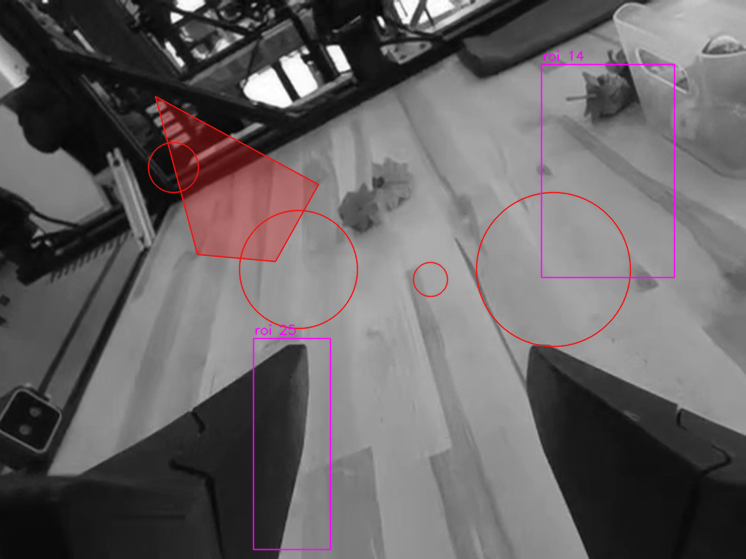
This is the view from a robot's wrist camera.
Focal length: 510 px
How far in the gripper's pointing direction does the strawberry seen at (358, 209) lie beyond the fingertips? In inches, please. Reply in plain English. Around 13.1 inches forward.
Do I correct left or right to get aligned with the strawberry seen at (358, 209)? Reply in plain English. It's left for the strawberry seen at (358, 209).
